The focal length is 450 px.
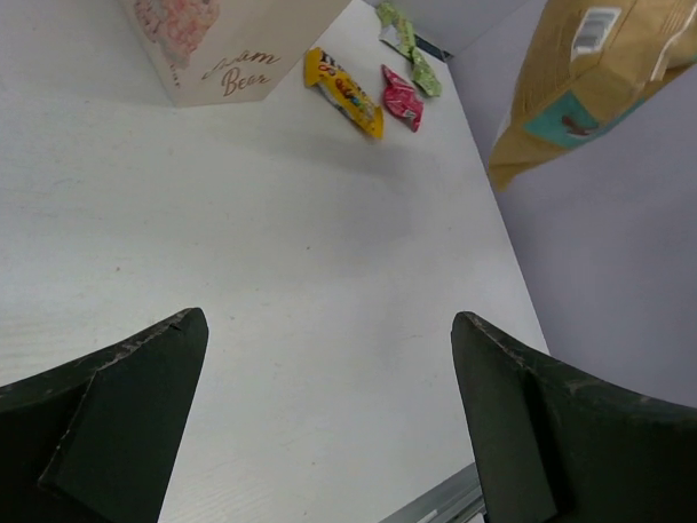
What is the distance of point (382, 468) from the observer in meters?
0.422

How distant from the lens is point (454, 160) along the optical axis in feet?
2.496

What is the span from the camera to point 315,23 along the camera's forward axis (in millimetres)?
394

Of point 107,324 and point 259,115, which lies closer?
point 107,324

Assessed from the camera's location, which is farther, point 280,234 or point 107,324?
point 280,234

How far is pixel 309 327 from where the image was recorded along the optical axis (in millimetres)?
421

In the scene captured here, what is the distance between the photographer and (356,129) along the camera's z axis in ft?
1.932

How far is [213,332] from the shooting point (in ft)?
1.155

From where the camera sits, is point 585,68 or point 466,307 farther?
point 466,307

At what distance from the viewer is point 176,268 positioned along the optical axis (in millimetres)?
350

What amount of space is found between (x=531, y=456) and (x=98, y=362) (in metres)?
0.091

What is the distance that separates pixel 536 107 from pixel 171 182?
0.314m

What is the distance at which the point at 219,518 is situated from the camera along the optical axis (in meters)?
0.306

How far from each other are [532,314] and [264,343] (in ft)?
1.782

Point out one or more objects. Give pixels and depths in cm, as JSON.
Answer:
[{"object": "hanging chip bag", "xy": [592, 71], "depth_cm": 33.4}, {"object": "paper bag", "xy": [214, 37], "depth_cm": 35.1}]

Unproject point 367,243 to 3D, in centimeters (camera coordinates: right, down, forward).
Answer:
(2.2, -2.1, 52.3)

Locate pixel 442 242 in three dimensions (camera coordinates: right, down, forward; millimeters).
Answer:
(133, -27, 640)

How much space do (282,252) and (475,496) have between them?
34.9 centimetres
